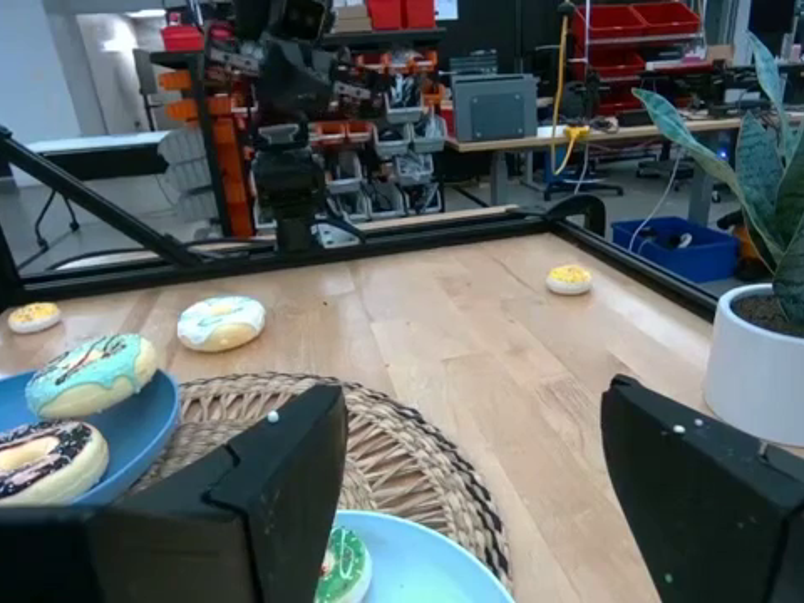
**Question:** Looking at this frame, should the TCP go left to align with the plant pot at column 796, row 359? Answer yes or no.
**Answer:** No

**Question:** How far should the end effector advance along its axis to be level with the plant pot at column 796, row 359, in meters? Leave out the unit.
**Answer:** 0.194

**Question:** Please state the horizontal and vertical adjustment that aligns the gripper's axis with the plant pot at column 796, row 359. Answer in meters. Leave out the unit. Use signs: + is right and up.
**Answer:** 0.210, -0.086

